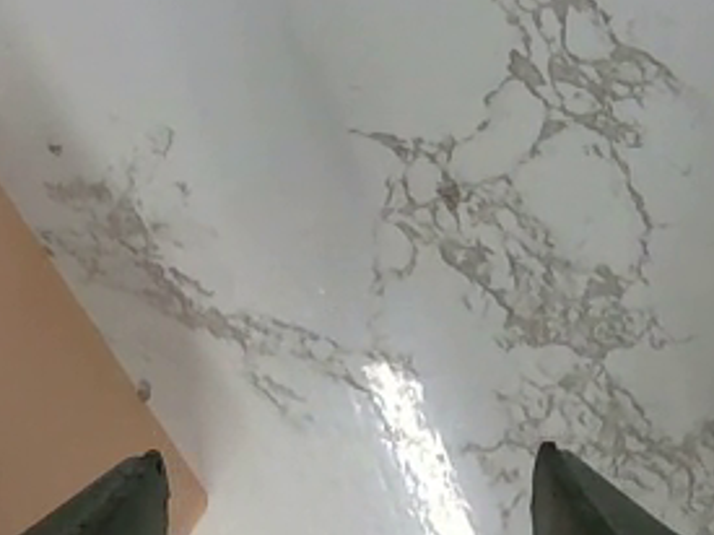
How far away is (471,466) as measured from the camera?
0.769 ft

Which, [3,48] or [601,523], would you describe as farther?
[3,48]

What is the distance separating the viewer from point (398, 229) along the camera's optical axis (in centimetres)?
22.7

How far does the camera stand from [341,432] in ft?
0.779

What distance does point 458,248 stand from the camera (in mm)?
226

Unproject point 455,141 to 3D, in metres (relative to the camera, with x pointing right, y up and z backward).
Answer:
(0.021, 0.027, -0.222)

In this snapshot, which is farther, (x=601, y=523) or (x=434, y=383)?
(x=434, y=383)

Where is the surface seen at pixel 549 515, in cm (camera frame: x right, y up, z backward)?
(2.6, -3.3, -13.4)

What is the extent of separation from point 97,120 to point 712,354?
0.480 ft

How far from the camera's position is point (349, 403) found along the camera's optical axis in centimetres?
23.6

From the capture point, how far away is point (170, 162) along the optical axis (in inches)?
9.12

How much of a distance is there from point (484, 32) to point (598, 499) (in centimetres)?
12.6

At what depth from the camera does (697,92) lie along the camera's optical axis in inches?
8.42

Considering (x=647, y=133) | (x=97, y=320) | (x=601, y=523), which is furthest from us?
(x=97, y=320)

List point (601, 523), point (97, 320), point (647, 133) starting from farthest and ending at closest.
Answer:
point (97, 320), point (647, 133), point (601, 523)

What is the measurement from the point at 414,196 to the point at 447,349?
0.116 ft

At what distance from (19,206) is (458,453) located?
0.117 metres

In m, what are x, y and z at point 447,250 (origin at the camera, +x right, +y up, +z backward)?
(0.020, 0.003, -0.226)

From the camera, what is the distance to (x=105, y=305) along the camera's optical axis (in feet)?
0.787

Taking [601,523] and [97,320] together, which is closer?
[601,523]

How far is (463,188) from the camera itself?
224mm

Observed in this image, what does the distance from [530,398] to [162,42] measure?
114mm

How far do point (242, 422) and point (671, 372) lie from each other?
0.099 meters
